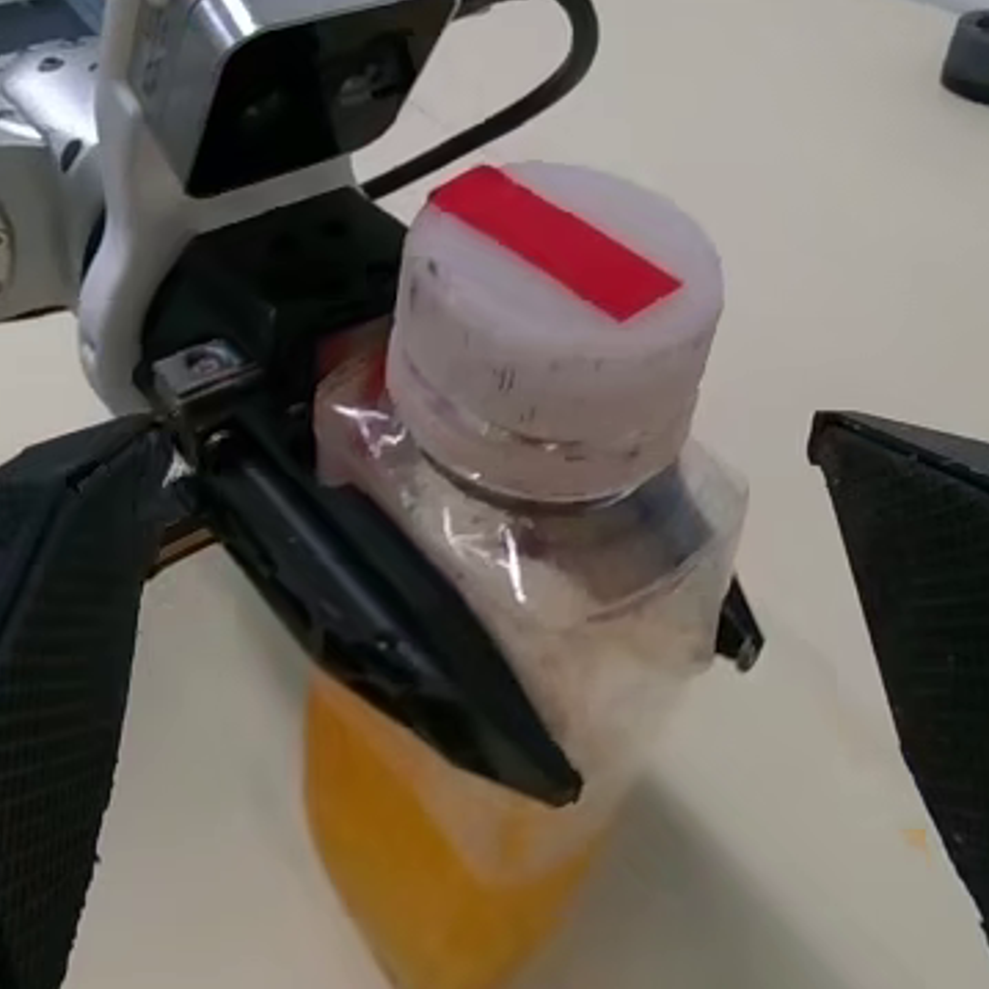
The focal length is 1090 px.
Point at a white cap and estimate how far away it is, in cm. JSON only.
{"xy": [546, 387], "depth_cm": 12.3}
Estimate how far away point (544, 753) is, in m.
0.134
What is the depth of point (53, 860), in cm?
7.1
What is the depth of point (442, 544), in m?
0.142
